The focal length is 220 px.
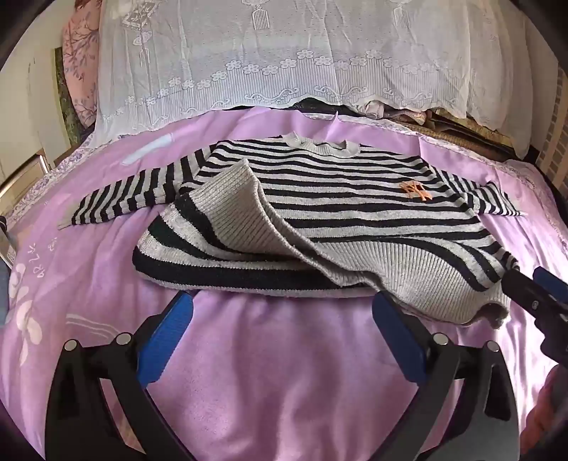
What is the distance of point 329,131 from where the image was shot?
45.2 centimetres

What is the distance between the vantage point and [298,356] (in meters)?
0.135

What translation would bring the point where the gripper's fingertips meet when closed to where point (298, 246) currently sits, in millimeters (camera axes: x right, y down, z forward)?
(11, -26, 7)

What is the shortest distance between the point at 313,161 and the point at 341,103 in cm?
42.8

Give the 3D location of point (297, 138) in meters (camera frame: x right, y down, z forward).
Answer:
(0.030, -0.186, 0.402)

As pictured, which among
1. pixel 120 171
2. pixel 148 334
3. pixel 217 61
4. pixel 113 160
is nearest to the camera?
pixel 148 334

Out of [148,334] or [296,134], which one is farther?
[296,134]

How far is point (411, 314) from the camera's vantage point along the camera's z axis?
0.156m

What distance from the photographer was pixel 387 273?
151mm

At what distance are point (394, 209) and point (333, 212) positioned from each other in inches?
3.26

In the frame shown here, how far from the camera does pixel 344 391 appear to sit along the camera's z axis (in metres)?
0.113

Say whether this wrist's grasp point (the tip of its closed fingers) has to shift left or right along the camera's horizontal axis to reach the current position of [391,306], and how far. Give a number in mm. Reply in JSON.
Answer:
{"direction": "right", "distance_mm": 51}

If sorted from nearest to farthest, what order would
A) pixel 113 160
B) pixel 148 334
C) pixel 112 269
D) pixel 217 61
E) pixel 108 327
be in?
1. pixel 148 334
2. pixel 108 327
3. pixel 112 269
4. pixel 113 160
5. pixel 217 61

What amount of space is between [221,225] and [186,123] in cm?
54.2

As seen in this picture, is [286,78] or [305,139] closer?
[305,139]

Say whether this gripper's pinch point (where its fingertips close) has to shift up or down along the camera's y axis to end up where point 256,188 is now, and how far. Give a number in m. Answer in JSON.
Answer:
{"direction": "up", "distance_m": 0.065}

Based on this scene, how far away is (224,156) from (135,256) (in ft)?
0.758

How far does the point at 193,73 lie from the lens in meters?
0.554

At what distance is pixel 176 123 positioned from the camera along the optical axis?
0.580 m

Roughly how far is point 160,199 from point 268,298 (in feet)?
0.605

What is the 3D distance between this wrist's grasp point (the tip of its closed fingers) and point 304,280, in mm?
28

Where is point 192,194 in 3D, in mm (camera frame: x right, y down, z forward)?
(-70, -30, 159)

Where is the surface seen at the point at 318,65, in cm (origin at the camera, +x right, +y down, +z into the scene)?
(11.5, -53.1, 53.8)

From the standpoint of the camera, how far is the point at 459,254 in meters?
0.160

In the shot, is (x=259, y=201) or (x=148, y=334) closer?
(x=148, y=334)

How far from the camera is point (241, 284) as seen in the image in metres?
0.149

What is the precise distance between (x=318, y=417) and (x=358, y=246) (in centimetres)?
13.5
